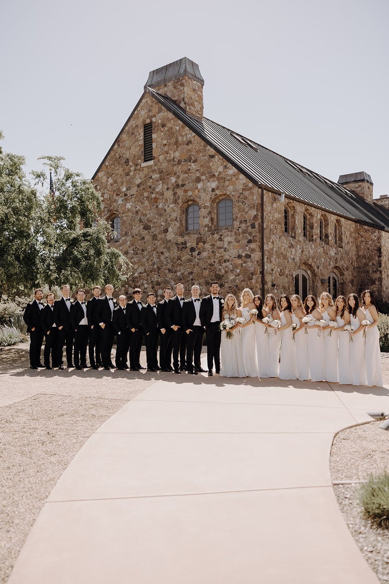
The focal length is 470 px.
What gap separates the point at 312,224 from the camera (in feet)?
74.7

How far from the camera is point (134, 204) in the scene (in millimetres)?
22578

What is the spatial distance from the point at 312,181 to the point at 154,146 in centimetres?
1168

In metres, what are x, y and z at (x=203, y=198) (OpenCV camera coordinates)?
(0.38, -4.02, 20.16)

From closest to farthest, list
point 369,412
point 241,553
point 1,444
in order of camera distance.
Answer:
1. point 241,553
2. point 1,444
3. point 369,412

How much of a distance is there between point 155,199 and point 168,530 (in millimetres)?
19437

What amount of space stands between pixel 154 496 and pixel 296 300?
711 centimetres

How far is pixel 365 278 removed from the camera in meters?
27.7

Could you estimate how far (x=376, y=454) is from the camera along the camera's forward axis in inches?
204

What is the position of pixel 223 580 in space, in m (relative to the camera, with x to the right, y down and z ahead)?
(0.18, 1.78, 2.90)

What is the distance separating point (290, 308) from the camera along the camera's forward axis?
1054cm

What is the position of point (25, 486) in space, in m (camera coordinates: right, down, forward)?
(-1.56, 1.80, 4.33)

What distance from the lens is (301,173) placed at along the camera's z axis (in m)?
29.1

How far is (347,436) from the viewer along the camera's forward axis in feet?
19.1

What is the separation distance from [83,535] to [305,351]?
754 cm

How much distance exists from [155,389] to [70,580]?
5.79 m

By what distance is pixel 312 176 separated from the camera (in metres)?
31.2

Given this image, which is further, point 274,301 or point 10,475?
point 274,301

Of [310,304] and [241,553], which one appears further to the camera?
[310,304]

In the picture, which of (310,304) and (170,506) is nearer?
(170,506)

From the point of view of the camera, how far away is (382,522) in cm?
356

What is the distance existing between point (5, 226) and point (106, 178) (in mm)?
11123

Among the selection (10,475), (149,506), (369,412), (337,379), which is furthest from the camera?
(337,379)
